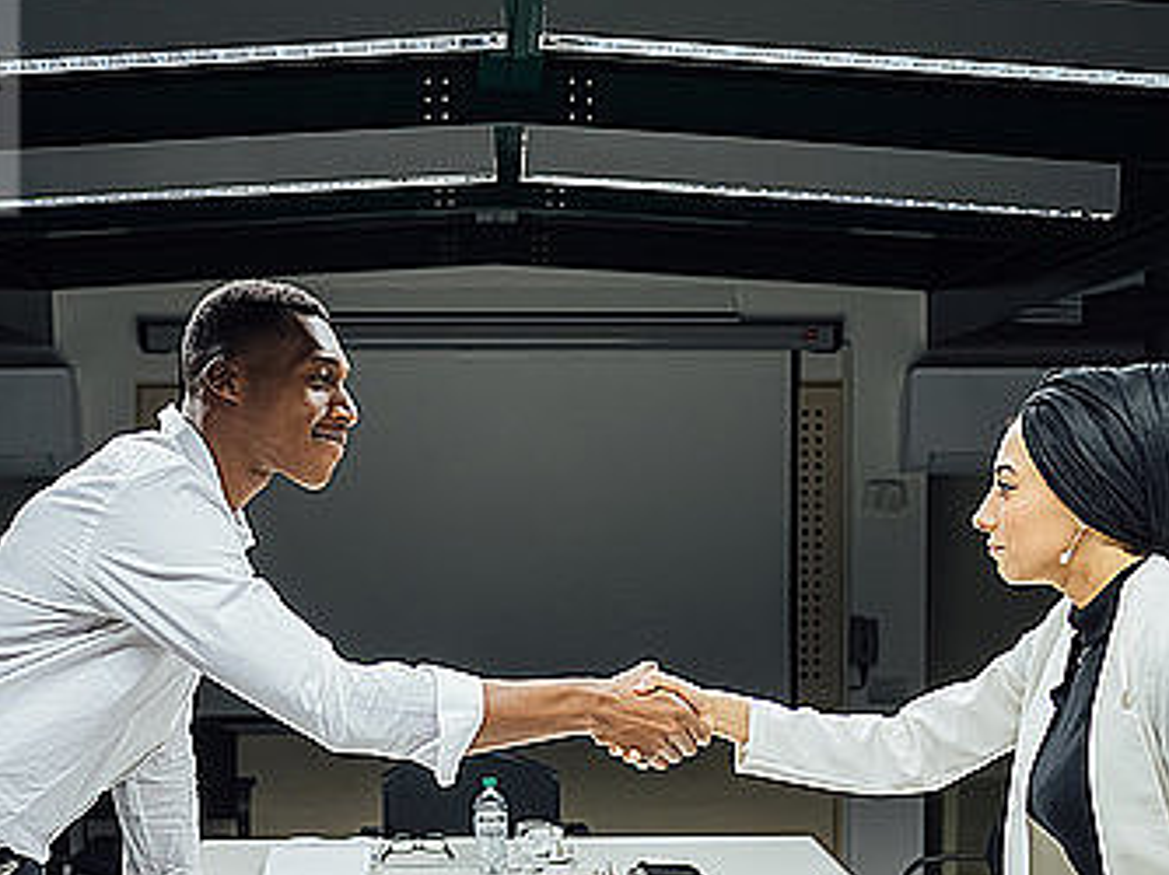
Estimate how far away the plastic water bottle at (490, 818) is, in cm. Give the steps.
Edge pixels: (488, 775), (493, 874)
Real span ≈ 25.2 cm
Span in pixels = √((493 − 488)² + (874 − 775)²) = 99 px
Focal length ≈ 2130 px
Depth = focal length × real span ÷ span in pixels = 2130 × 25.2 ÷ 99 = 542.2 cm
